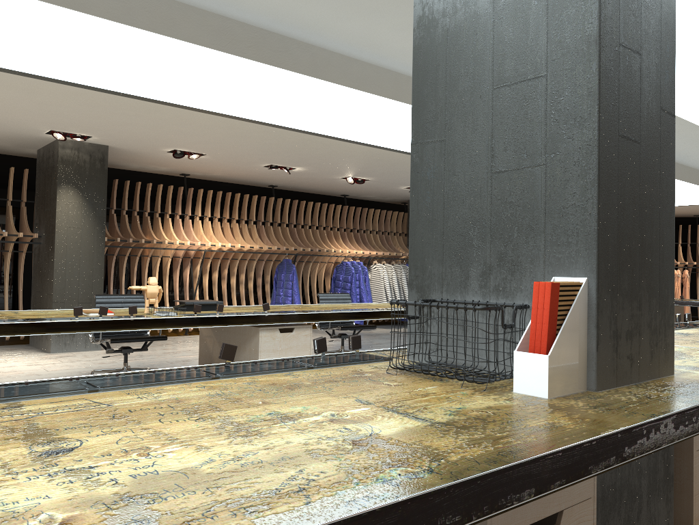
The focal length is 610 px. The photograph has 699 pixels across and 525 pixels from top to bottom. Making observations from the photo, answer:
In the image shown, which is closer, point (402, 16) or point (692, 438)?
point (692, 438)

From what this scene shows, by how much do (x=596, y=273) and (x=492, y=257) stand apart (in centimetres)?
43

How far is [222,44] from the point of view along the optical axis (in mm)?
3925

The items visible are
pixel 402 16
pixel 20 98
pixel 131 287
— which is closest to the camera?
pixel 402 16

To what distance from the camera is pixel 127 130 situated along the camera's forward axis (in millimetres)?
7344

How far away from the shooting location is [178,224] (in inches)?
405

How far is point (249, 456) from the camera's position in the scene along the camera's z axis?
125cm

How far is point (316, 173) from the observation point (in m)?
10.3

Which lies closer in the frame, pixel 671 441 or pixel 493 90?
pixel 671 441

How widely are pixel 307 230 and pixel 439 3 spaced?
9552mm

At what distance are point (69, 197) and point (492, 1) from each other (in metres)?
6.95

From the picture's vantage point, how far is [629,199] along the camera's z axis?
7.22 feet

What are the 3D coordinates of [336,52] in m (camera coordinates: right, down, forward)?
(-0.10, -1.50, 4.54)

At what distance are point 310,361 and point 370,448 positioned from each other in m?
1.19

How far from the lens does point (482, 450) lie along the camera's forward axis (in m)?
1.33

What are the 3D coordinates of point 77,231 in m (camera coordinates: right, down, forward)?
(-3.59, -0.27, 7.98)

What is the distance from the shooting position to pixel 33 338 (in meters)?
8.46

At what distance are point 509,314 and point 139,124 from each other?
5.83m

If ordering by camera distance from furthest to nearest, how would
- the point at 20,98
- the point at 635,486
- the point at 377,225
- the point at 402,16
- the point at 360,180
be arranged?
1. the point at 377,225
2. the point at 360,180
3. the point at 20,98
4. the point at 402,16
5. the point at 635,486

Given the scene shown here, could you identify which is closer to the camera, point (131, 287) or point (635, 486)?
point (635, 486)

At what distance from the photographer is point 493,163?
2387 mm

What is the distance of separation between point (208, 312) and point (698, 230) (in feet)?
46.3

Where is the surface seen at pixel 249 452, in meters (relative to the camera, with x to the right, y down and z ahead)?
(-0.21, 0.42, 1.27)
